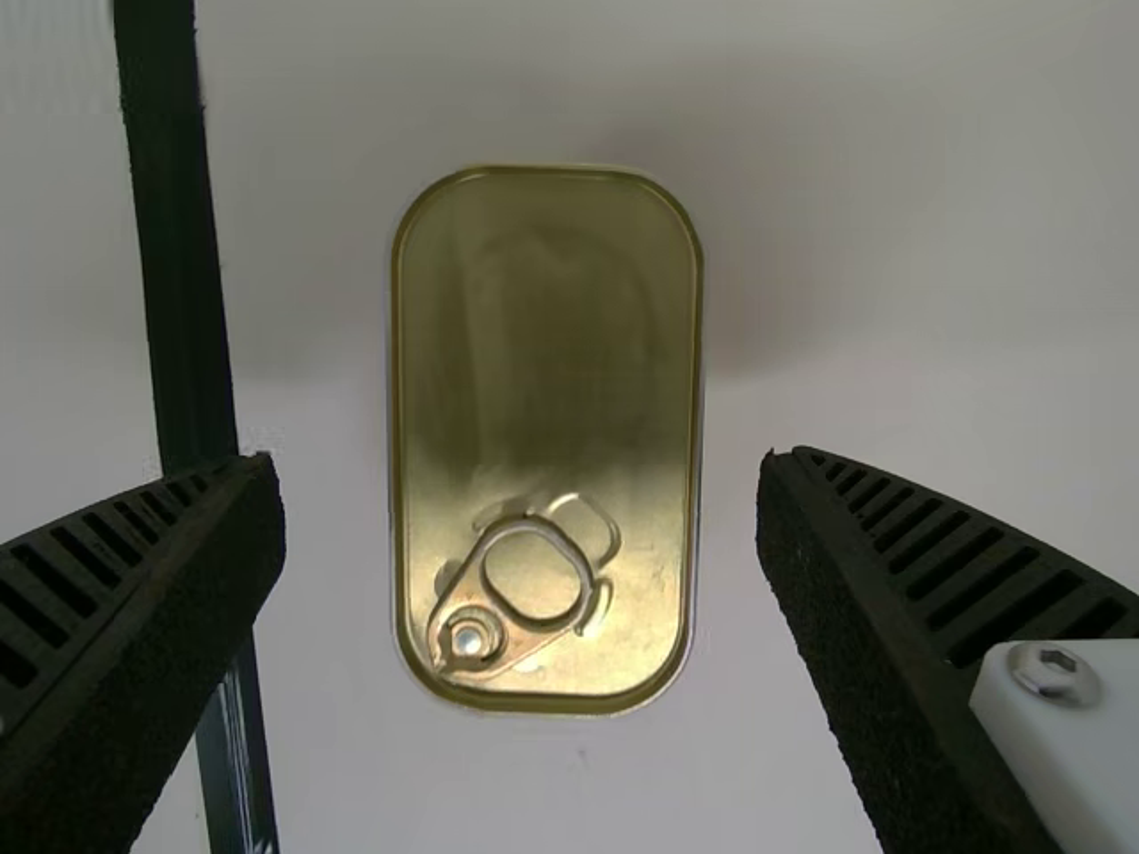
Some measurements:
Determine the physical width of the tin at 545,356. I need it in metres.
0.056

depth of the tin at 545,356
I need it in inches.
4.8

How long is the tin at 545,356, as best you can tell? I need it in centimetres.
9.9

